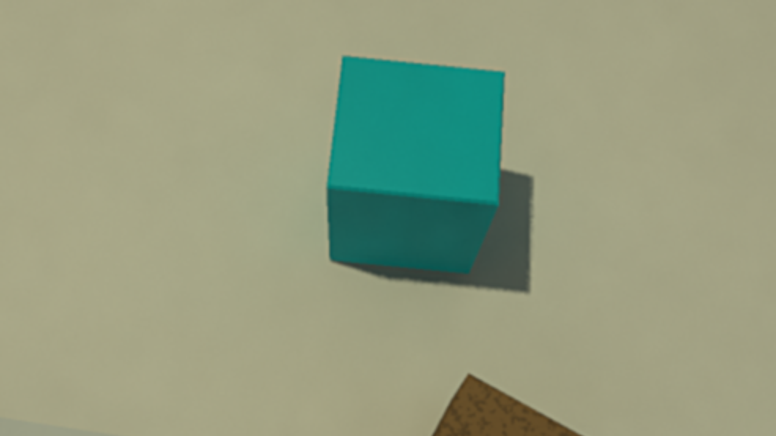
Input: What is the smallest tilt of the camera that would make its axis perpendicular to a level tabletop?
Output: about 22°
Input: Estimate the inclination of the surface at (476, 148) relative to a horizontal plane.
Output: about 0°
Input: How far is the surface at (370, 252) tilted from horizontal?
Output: about 90°
